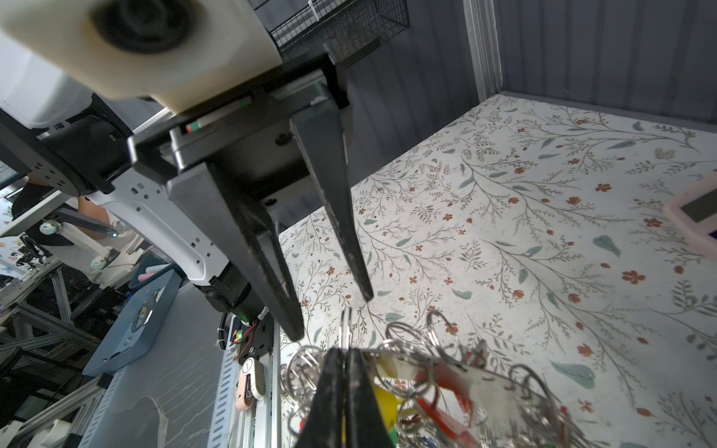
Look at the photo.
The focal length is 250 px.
Check which of point (524, 161) and point (134, 24) is farther from the camera.
Point (524, 161).
Give me the depth of point (368, 86). Answer in cm. A rough figure will do.
66 cm.
Please compute the straight-line distance between point (134, 24) and point (368, 86). Answer in cm. A rough figure will do.
68 cm.
Need depth of point (90, 112) from the camera. Answer in cm. A rough figure will do.
29 cm.
Compute the depth of point (429, 212) in camera coordinates. Answer in cm. A rough figure will do.
50 cm.
Tell me how much more distant point (607, 173) is than point (623, 342). Answer in cm. A rough figure will do.
13 cm.
